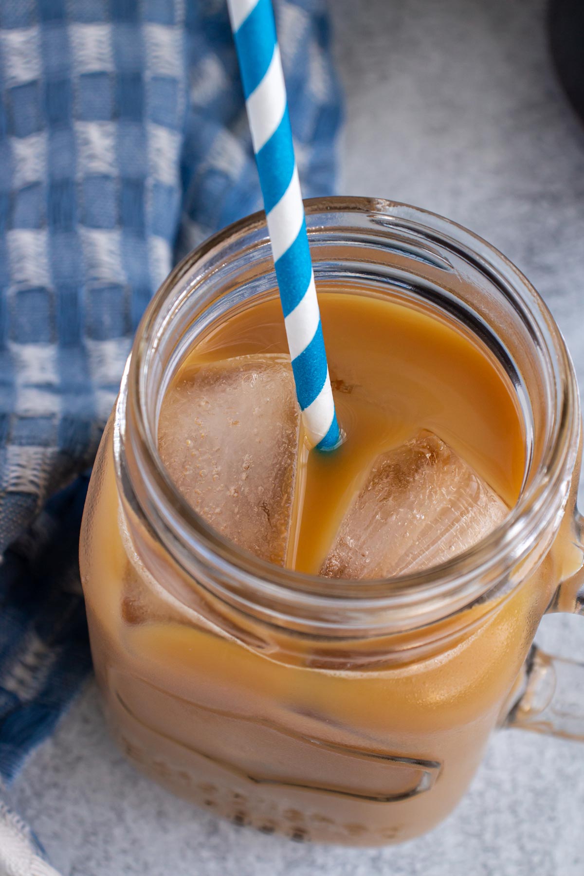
I'd like the distance from the camera to the light brown beverage at column 319, row 686. A rough figure will do. Say it as you would aloud.
Twenty-three centimetres.
the depth at the surface at column 4, row 284? A rough figure will do. Say it as you would aloud.
Thirty-two centimetres.
Give me the range from the camera to the surface at column 92, row 41. A rough figure will do. Say it as you would aloud.
Thirty-three centimetres.
Is the surface at column 398, row 358 nearer to the point the photo was taken from than the surface at column 275, row 206? Write 1 for yes and 0 for no.
0
Please tell me the depth of the melting ice cube at column 235, row 447 as seen from the camera. A rough figure will do. Say it as you would aloud.
Twenty-four centimetres.
How far is the surface at column 275, row 206 from the melting ice cube at column 235, row 447? A rough figure will do. Say it as you would aloud.
Four centimetres.
How far is the surface at column 4, row 284 away from the light brown beverage at column 319, row 686? A rough figure will do. Say it as you would aloud.
Twelve centimetres.
